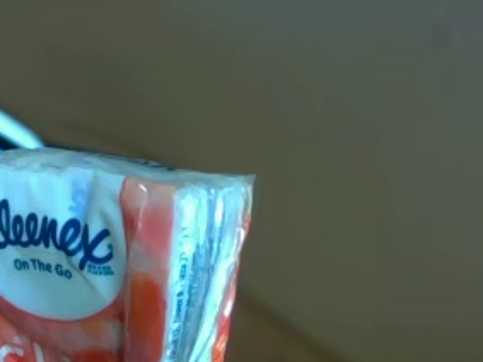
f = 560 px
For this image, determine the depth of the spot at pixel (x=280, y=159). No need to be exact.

approx. 12 in

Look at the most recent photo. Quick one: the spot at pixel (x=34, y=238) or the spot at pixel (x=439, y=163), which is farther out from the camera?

the spot at pixel (x=439, y=163)

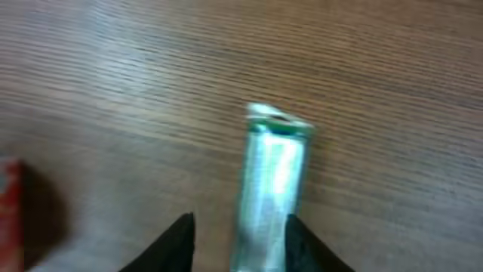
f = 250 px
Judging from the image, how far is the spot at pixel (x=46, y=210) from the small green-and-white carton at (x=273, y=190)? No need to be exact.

approx. 5 in

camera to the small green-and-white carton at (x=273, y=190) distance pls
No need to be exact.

approx. 4 in

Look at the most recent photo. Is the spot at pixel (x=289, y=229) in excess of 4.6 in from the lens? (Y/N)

N

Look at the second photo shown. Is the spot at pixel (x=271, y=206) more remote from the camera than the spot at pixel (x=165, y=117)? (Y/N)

N

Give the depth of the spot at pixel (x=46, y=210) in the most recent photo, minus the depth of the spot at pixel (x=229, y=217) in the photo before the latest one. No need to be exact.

2 in

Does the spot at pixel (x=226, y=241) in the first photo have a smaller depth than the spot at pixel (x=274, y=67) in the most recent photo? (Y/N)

Y

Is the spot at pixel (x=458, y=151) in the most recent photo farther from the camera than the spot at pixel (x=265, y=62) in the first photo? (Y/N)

N

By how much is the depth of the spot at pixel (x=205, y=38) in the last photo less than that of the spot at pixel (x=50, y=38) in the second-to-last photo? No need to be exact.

4 in

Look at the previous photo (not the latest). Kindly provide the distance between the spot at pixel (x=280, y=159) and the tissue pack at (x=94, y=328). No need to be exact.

approx. 8 in

